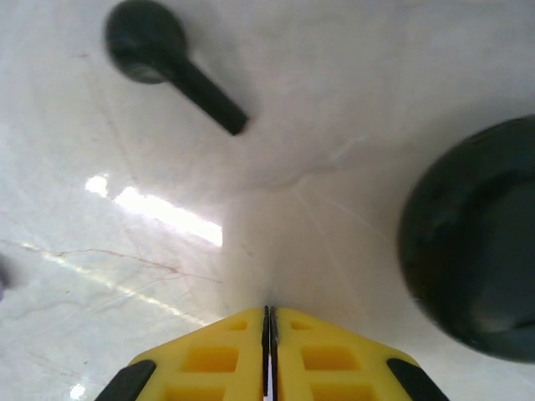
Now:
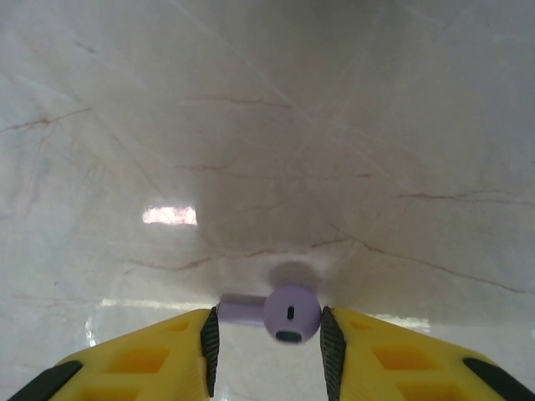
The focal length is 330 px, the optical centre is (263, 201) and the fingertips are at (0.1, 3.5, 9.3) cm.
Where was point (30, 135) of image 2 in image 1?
[151, 270]
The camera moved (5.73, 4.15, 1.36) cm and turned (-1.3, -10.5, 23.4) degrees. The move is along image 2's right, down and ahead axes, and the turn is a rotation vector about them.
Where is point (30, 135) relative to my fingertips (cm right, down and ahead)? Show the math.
In image 1: (151, 270)
Lens distortion: small
With the camera's turn undone = (151, 270) rotated by (1.3, 10.5, -23.4) degrees = (247, 285)
Disparity in x = 247 - 30 = 217 px
Pixels from centre = 247 - 263 = -16 px
Depth = (focal length × move right - pixels from centre × move ahead) / disparity = (330 × 5.73 - (-16) × 1.36) / 217 = (1890.9 - (-21.76)) / 217 = 1912.66 / 217 = 8.8 cm
Right of the camera = (x - centre x) × depth / focal length = (30 - 263) × 8.8 / 330 = -6.2 cm
Down from the camera = (y - centre y) × depth / focal length = (135 - 201) × 8.8 / 330 = -1.8 cm
Offset = (right, down, depth) - fingertips = (-6.2, -1.8, 8.8) - (0.1, 3.5, 9.3) = (-6.3, -5.3, -0.5) cm
If I closed now, would that point be between the fingertips? no
